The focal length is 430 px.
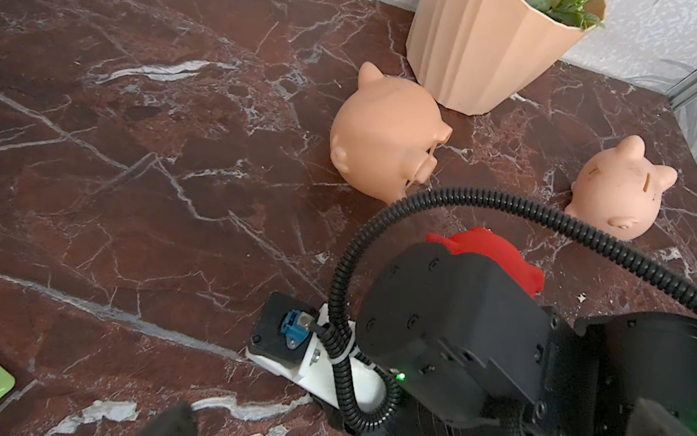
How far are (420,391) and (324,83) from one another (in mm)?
387

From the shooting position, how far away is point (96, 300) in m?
0.351

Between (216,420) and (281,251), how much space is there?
132 millimetres

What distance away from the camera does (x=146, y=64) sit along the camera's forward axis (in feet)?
1.431

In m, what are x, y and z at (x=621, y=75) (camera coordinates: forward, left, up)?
(0.802, -0.563, 0.273)

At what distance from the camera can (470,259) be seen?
6.99 inches

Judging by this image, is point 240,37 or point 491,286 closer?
point 491,286

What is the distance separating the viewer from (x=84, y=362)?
0.336 m

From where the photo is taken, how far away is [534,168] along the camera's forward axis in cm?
57.1

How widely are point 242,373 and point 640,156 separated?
502 millimetres

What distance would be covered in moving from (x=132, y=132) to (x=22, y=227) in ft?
0.342

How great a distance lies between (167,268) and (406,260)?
237 millimetres

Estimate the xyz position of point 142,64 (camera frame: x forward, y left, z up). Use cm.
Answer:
(43.5, 19.2, 13.9)

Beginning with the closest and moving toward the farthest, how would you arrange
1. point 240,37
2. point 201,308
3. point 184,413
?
1. point 184,413
2. point 201,308
3. point 240,37

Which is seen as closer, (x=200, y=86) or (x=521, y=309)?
(x=521, y=309)

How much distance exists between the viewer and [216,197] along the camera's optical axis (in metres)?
0.409

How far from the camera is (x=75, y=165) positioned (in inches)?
15.05

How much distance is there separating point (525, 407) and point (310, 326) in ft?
0.426

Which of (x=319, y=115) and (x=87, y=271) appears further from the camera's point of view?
(x=319, y=115)

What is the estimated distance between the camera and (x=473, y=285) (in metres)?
0.168

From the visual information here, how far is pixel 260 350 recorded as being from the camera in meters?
0.256

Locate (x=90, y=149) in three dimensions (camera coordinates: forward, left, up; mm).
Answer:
(390, 210, 55)

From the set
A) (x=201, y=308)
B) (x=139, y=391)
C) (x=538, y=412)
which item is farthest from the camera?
(x=201, y=308)
